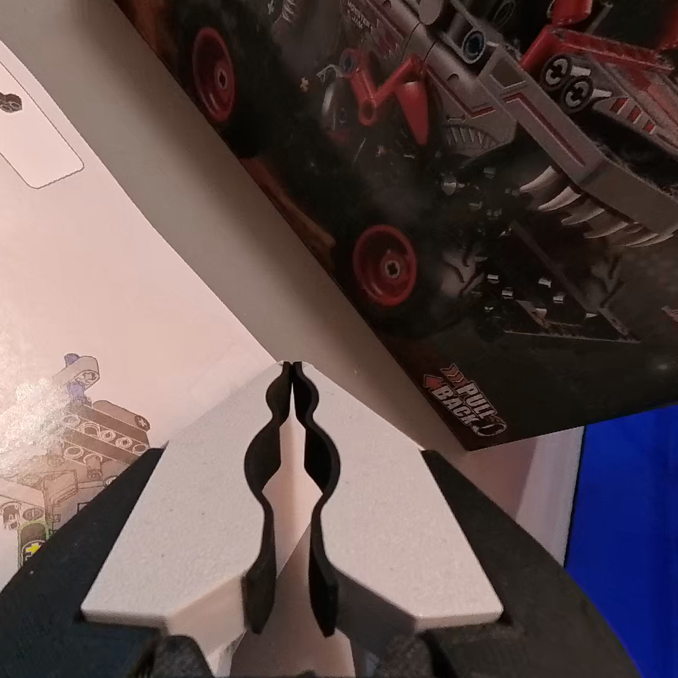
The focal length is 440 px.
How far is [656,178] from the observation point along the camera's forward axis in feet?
0.46

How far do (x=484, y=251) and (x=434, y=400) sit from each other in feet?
0.25

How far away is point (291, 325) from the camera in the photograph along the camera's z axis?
0.587 ft

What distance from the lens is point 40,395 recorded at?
108 mm

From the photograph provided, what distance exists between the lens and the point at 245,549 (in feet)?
0.22

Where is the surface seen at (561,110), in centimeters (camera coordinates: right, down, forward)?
(6.0, -6.1, 14.2)

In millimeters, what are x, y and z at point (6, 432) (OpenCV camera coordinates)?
(-82, 23, 99)

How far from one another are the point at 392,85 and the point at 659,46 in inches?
2.66

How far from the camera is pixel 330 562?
67mm

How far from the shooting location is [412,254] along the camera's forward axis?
0.600ft

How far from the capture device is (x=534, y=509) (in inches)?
9.65

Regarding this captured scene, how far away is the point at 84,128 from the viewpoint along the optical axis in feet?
0.50

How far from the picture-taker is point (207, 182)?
0.590 feet

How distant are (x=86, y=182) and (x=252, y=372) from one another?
80 millimetres

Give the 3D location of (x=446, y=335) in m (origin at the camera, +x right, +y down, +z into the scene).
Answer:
(0.043, 0.001, 0.195)
